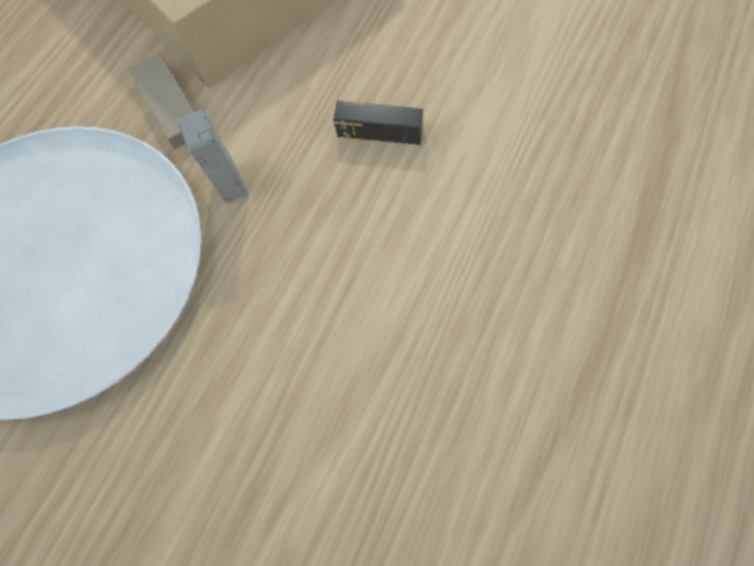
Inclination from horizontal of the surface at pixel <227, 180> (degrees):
90°
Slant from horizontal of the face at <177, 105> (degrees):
0°
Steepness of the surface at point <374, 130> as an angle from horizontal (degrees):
89°
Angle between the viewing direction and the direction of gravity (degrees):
20°
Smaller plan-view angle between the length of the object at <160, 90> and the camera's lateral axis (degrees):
59°
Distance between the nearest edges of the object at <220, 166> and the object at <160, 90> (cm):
3.3 centimetres
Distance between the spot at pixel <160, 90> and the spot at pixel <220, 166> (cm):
10.0 centimetres
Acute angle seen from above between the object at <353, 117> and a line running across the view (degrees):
8°
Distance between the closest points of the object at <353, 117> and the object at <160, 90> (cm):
8.9 centimetres
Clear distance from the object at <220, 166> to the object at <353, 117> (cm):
6.9 centimetres
